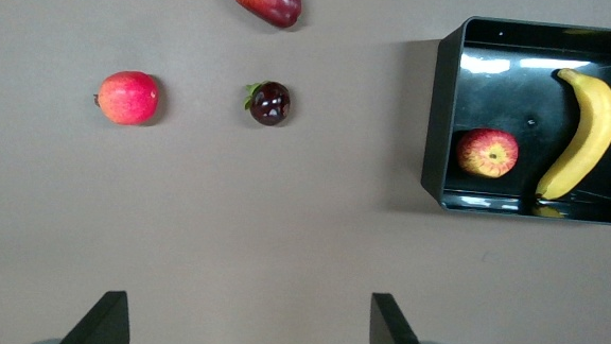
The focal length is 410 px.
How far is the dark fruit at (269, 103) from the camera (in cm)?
57.0
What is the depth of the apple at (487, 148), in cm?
54.7
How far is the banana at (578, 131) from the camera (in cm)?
57.7
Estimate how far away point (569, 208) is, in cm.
60.7
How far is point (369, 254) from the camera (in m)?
0.64
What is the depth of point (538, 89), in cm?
60.2
